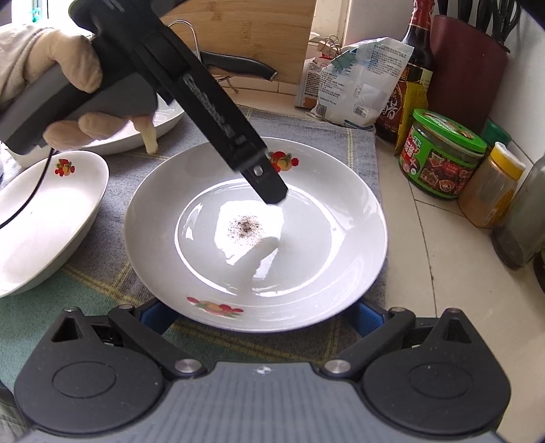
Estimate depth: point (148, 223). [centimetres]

15.7 centimetres.

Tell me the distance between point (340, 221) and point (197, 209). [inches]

4.3 inches.

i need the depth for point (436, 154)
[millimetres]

222 millimetres.

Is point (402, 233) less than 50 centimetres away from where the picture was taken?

Yes.

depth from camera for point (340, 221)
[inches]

7.4 inches.

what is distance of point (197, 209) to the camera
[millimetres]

188 millimetres.

